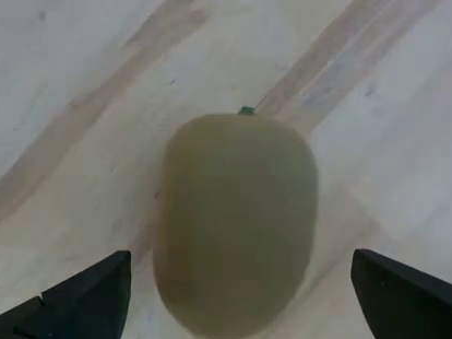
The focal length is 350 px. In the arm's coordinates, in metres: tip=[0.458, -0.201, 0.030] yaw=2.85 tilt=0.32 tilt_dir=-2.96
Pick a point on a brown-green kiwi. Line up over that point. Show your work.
Brown-green kiwi: at (236, 222)
Going straight down, the gripper lands at: (240, 262)
Gap right in the image ≈ -0.007 m
Gap up in the image ≈ 0.018 m
Image right, in the arm's axes = (cos(yaw), sin(yaw)) = (cos(2.85), sin(2.85)) = (-0.958, 0.287)
Image up, in the arm's axes = (-sin(yaw), cos(yaw)) = (-0.287, -0.958)
Move = gap right · image right + gap up · image up = -0.007 · (-0.958, 0.287) + 0.018 · (-0.287, -0.958) = (0.002, -0.019) m
Goal = tip + move = (0.458, -0.201) + (0.002, -0.019) = (0.460, -0.220) m
Length of the move = √(0.002² + (-0.019)²) = 0.019 m
Lined up before the move (within 0.02 m)? 0.019 < 0.02, so yes
